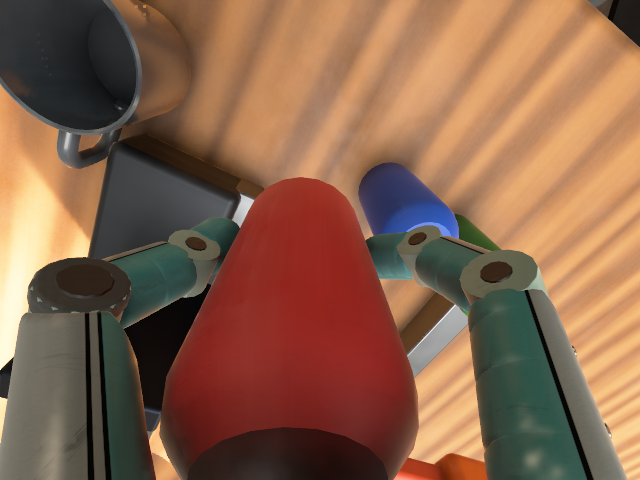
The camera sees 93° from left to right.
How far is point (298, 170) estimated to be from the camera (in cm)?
28.1

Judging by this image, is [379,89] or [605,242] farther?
[605,242]

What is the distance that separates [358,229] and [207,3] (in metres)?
0.22

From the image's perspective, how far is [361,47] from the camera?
0.24m

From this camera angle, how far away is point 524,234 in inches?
12.70

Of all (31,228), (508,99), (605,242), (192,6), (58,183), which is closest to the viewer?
(192,6)

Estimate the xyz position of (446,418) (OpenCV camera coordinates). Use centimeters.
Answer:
(20.0, 28.2, 47.9)

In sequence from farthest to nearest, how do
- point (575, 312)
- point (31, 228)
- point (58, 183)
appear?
point (575, 312) > point (31, 228) > point (58, 183)

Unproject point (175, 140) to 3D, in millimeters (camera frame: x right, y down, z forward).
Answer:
(-126, -87, 265)

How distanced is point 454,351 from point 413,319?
0.299 ft

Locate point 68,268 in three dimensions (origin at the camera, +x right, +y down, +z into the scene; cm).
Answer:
(-5.5, 0.6, 6.7)

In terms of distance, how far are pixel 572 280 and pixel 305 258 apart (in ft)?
1.35

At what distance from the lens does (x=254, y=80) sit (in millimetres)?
245

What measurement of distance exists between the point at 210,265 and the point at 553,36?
0.31m

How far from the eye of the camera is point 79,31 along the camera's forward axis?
0.21 m

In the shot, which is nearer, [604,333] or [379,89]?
[379,89]

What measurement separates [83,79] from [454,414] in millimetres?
602

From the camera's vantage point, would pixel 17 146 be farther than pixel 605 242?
No

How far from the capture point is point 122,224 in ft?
0.81

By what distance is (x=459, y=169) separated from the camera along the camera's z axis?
0.938 feet

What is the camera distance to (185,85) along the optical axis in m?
0.23

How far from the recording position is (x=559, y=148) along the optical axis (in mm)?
280

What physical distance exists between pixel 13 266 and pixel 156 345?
0.805 ft
